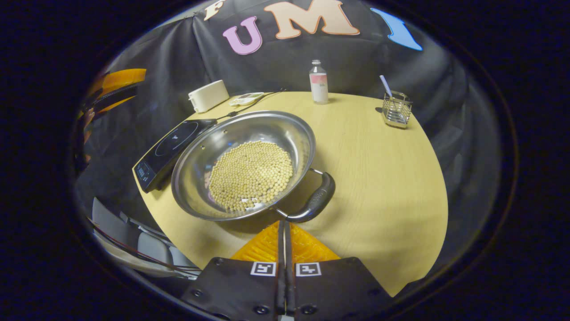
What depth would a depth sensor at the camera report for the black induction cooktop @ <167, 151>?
around 13.2 inches

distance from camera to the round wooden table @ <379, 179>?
around 8.9 inches

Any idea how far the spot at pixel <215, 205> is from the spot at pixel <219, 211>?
around 0.8 inches

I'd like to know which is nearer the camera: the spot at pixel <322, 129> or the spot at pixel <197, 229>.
the spot at pixel <197, 229>

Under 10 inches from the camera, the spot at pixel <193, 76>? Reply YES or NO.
NO

